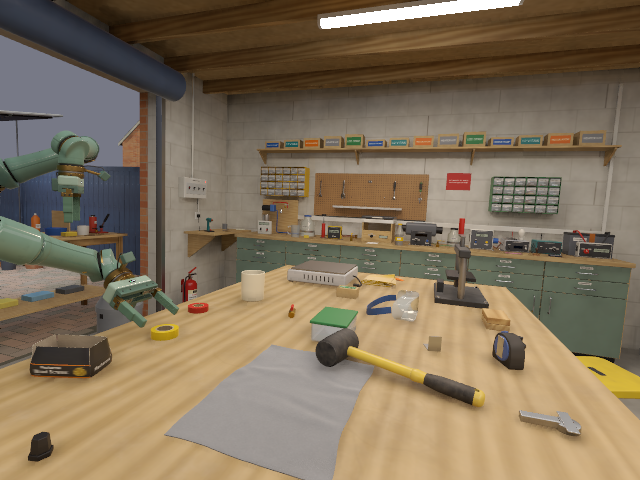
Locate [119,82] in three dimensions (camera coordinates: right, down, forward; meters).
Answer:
(-1.809, -1.421, 3.075)

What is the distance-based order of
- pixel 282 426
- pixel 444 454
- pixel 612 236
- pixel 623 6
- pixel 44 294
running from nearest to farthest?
pixel 444 454, pixel 282 426, pixel 623 6, pixel 612 236, pixel 44 294

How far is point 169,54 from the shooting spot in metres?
3.258

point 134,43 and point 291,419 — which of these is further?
point 134,43

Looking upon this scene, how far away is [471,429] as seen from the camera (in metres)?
0.520

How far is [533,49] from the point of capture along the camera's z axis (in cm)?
284.1

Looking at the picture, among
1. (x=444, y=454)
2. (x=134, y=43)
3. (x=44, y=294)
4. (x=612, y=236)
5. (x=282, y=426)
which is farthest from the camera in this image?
(x=44, y=294)

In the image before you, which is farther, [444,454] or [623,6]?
[623,6]

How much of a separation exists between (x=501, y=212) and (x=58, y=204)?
663.1 centimetres

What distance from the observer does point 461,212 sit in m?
3.630

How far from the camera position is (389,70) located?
3.270m

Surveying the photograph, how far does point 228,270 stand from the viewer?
4.574m

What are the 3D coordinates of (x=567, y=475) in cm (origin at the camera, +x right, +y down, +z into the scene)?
(31.6, 30.1, 43.5)

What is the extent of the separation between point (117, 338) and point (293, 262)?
111.39 inches

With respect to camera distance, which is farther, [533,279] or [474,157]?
[474,157]

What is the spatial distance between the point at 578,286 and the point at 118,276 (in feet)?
10.944

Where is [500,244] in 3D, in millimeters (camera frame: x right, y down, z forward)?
(1730, 43, 3267)

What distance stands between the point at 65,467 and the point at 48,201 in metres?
6.933

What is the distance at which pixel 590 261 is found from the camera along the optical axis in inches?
109.63

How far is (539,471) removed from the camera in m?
0.440

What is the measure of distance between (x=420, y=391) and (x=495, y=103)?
365.0 centimetres

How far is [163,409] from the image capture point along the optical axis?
0.535 m

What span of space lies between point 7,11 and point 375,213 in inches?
127.78
